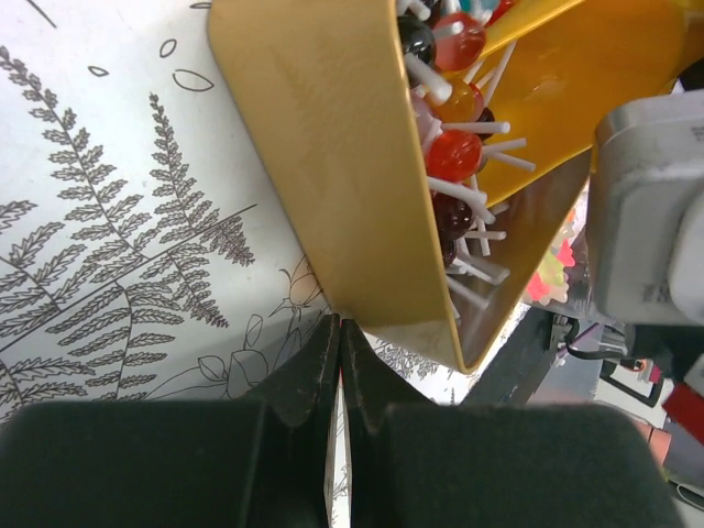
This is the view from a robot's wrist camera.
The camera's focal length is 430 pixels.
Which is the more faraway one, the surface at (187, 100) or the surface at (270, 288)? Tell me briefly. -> I think the surface at (270, 288).
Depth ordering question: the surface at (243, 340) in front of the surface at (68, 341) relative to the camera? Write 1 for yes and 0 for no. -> 0
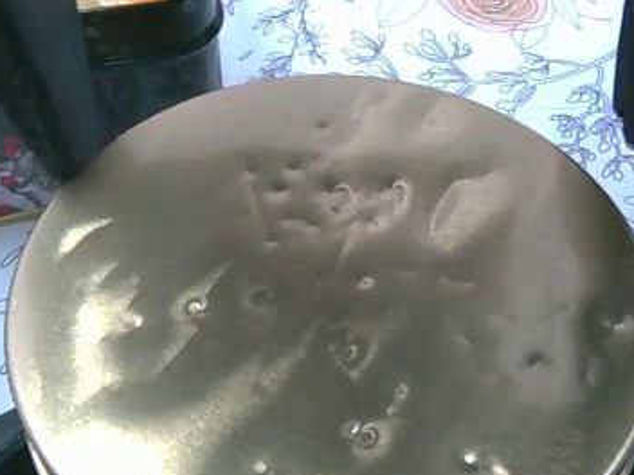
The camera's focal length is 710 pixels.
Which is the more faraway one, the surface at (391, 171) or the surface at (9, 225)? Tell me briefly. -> I think the surface at (9, 225).
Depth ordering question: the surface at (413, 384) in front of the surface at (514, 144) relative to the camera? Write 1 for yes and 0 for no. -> 1
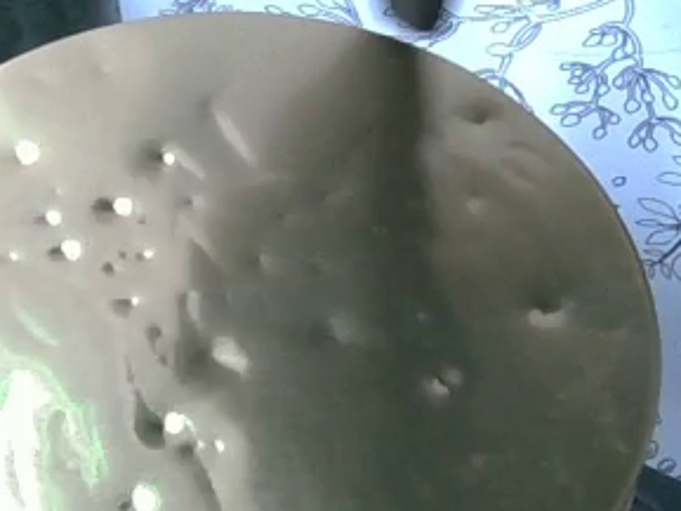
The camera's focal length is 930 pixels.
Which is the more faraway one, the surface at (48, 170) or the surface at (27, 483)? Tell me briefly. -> I think the surface at (48, 170).
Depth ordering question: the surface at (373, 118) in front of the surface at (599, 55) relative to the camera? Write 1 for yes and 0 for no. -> 1
